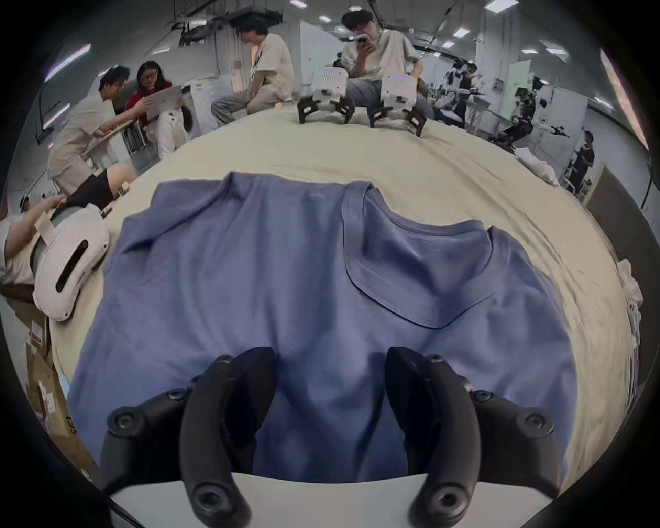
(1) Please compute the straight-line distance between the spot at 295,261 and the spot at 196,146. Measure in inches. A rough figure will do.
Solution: 20 inches
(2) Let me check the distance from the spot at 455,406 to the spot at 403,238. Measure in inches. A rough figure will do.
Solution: 4 inches
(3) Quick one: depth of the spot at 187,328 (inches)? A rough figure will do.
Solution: 4 inches
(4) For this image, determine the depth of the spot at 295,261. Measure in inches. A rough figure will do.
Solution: 5 inches
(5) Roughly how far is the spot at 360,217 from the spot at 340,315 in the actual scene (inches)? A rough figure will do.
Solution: 3 inches
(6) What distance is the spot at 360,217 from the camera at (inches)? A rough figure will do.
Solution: 5 inches
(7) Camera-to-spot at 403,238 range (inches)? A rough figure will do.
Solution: 5 inches
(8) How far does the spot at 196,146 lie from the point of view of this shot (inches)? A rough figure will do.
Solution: 14 inches
